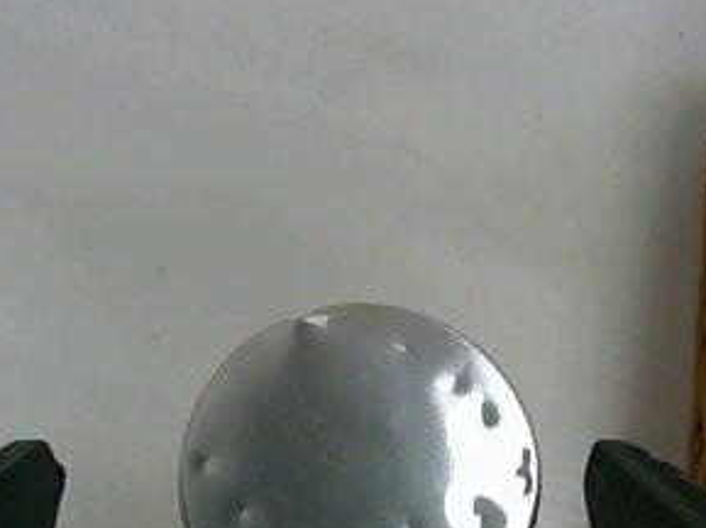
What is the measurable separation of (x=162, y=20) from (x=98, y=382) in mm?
139

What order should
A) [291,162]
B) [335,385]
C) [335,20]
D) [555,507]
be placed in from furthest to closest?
1. [335,20]
2. [291,162]
3. [555,507]
4. [335,385]

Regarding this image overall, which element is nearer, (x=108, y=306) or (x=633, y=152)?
(x=108, y=306)

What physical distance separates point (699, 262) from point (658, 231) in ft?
0.058

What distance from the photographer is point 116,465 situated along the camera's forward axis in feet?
0.972

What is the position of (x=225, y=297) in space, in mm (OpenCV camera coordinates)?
(-42, 11, 319)

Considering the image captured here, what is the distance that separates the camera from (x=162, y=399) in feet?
0.999

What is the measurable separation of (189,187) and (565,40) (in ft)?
0.486

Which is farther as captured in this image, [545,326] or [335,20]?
[335,20]

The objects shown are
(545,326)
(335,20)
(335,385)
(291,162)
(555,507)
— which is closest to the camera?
(335,385)

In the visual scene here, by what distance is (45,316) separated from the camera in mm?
316

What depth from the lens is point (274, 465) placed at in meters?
0.147

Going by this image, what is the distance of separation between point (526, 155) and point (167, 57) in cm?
13.5

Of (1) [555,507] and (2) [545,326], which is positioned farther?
(2) [545,326]

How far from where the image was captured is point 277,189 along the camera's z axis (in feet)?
1.097

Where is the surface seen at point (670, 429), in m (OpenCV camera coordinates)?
(0.102, 0.053, 0.302)

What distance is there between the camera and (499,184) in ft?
1.103

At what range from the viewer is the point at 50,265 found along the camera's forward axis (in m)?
0.323

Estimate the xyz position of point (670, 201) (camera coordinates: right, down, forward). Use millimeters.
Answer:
(110, -21, 334)

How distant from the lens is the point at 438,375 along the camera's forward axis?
155 millimetres

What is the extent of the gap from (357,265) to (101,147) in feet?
0.330

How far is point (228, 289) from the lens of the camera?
0.320 metres

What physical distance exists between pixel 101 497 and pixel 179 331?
5.9 centimetres
